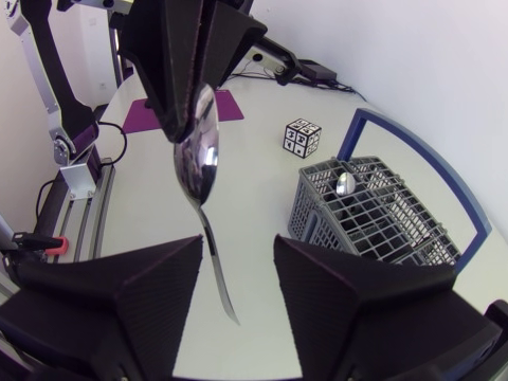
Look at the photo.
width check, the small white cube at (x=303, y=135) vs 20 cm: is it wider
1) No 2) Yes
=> 1
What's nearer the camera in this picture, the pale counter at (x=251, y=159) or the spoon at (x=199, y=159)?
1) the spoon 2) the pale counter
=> 1
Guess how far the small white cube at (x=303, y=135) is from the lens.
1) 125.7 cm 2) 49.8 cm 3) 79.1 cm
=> 2
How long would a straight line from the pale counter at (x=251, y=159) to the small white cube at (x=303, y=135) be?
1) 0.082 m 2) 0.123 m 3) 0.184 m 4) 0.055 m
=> 2
